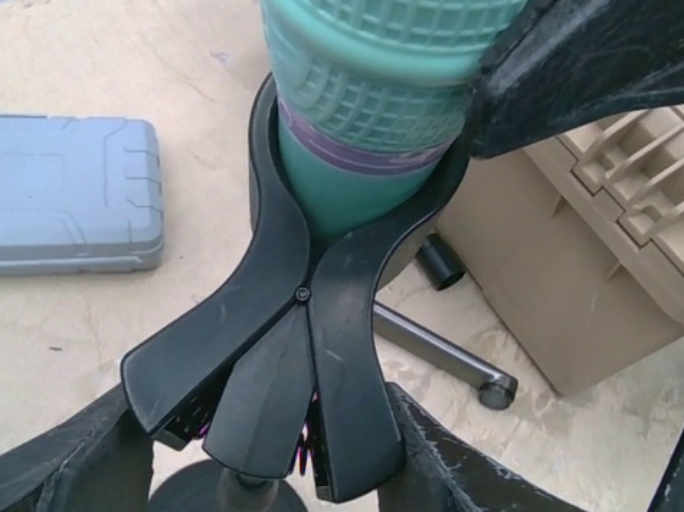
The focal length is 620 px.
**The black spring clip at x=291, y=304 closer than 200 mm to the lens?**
Yes.

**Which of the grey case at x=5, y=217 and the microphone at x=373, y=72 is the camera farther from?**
The grey case.

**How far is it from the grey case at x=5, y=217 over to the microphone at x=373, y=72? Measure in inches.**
15.1 in.

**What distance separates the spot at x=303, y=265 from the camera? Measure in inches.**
4.6 in.

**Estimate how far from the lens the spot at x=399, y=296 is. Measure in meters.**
0.497 m.

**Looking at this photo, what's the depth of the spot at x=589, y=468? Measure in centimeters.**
45.9 cm.

